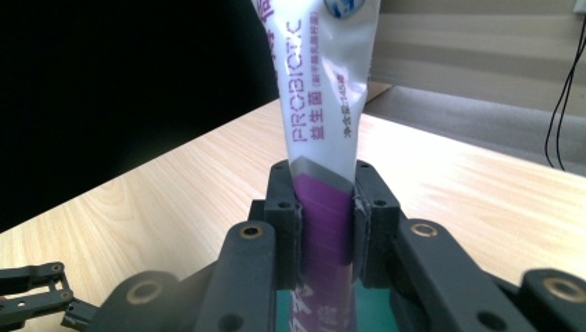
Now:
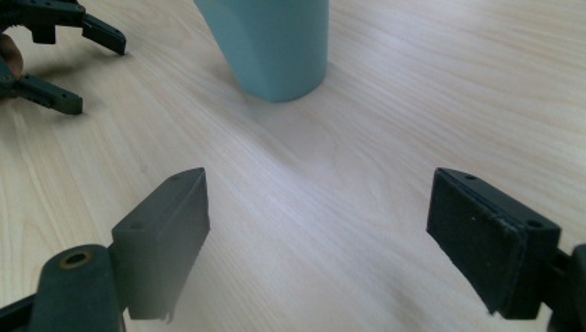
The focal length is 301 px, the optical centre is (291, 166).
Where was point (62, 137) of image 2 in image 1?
out of view
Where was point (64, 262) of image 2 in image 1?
on the gripper
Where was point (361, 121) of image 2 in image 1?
out of view
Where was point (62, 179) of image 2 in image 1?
out of view
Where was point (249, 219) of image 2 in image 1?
out of view
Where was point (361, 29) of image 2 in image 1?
out of view
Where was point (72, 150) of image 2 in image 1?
out of view
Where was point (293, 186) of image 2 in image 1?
out of view
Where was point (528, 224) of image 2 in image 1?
on the gripper
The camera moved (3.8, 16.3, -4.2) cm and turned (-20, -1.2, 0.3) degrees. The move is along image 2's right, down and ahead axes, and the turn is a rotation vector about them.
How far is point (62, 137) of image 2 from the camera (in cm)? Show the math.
Match in image 1: out of view, so can't triangulate
Depth by eye ≈ 24.7 cm
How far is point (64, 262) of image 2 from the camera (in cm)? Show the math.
Match in image 1: it moves with the camera, so can't triangulate
Depth by eye ≈ 6.0 cm
